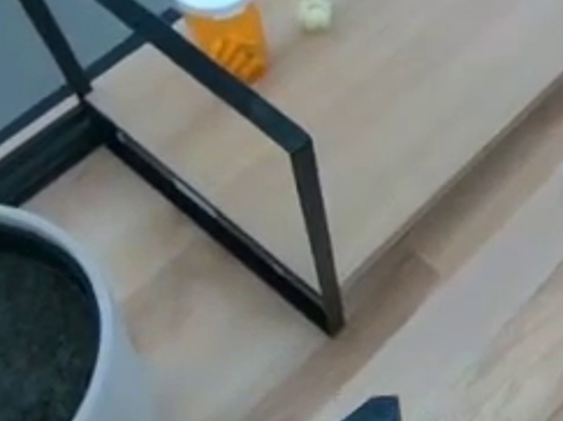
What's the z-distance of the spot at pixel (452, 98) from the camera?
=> 454 millimetres, roughly.
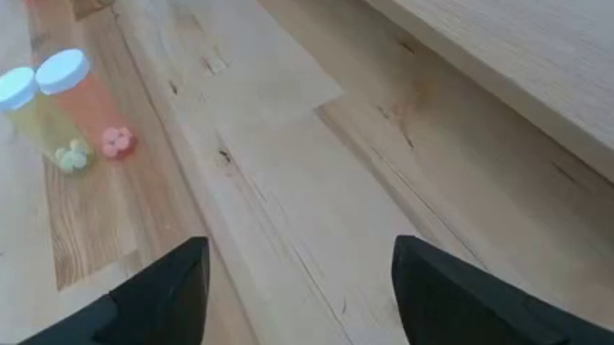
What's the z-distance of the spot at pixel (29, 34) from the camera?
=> 390 millimetres, roughly.
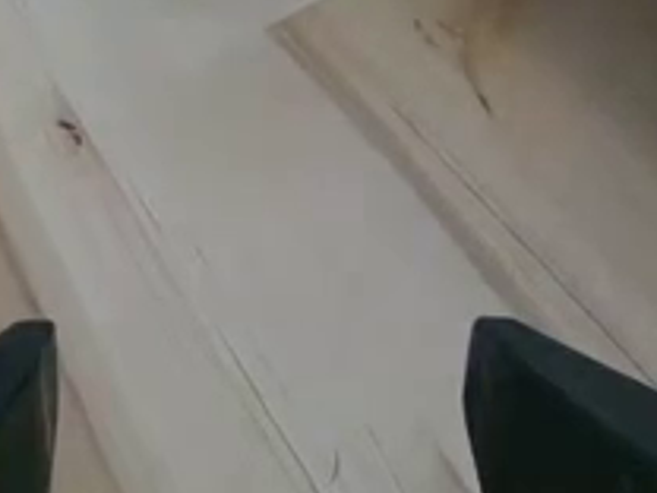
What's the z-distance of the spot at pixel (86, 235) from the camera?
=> 219 millimetres, roughly.
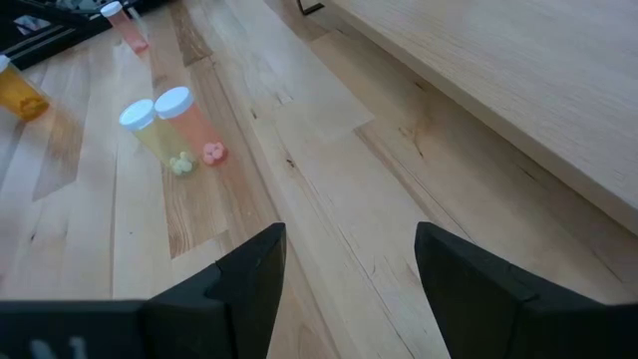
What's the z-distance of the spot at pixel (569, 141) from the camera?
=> 141 millimetres, roughly.
